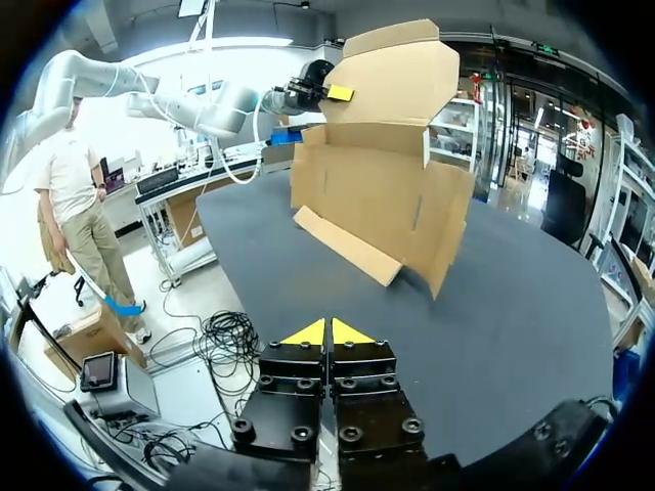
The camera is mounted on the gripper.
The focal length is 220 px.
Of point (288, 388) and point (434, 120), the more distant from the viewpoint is point (434, 120).
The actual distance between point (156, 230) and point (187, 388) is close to two hundred seven centimetres.
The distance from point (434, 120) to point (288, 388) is three hundred five centimetres.
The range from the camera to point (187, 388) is sixty-five centimetres.
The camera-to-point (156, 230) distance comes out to one hundred ninety-two centimetres.
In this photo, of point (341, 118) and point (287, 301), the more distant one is point (341, 118).
